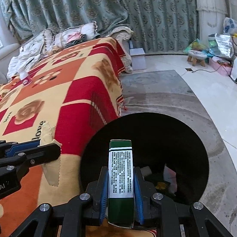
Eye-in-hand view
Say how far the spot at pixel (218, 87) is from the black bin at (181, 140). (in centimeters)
I'd say 125.4 centimetres.
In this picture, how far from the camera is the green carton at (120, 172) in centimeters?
10.1 centimetres or so.
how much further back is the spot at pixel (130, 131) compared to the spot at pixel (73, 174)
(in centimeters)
9.4 centimetres, approximately.
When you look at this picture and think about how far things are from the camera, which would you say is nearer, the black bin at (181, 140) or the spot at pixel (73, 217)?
That would be the spot at pixel (73, 217).
